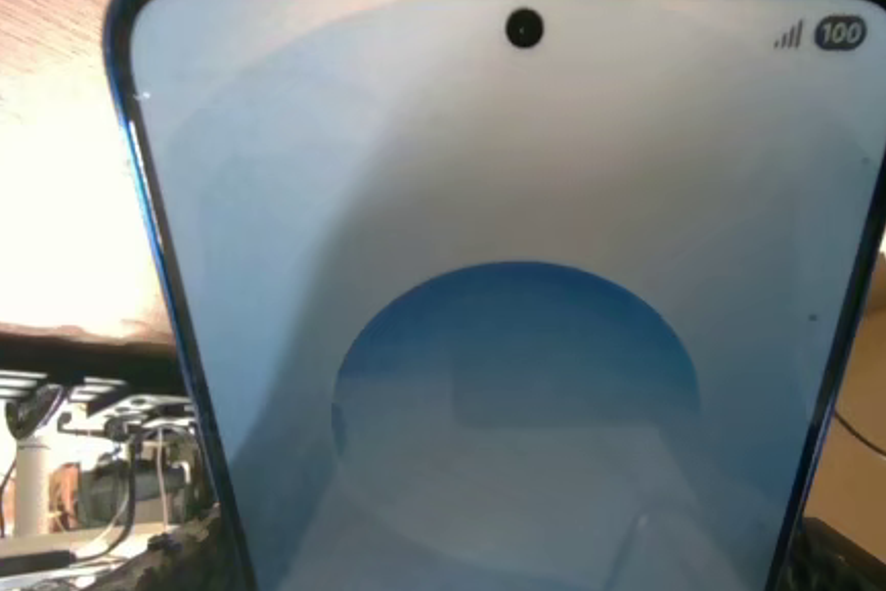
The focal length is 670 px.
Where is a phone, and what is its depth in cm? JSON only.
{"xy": [516, 176], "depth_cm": 6.9}
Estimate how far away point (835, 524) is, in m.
0.768
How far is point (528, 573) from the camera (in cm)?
9.4
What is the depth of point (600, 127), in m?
0.067
